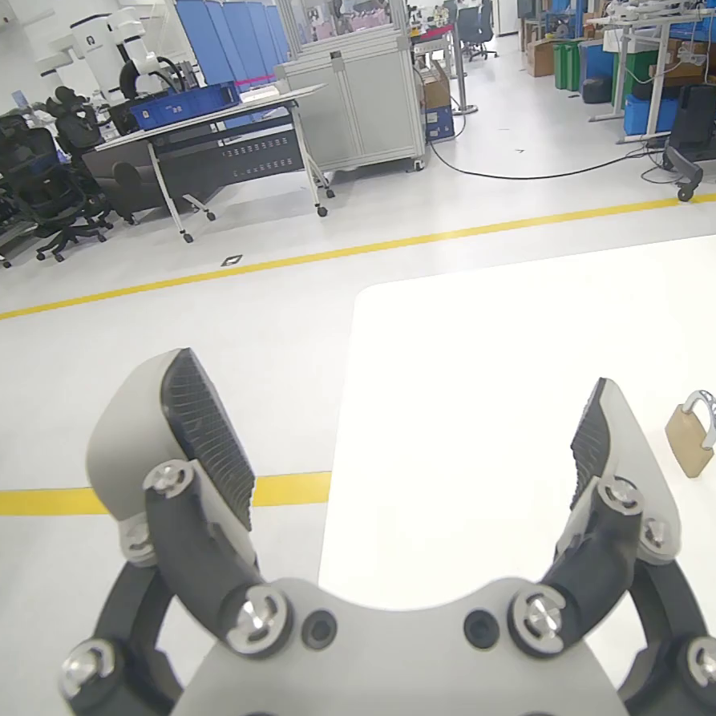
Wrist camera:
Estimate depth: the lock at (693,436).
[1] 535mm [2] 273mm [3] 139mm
[2]
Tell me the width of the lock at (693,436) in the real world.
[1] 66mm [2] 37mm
[2]
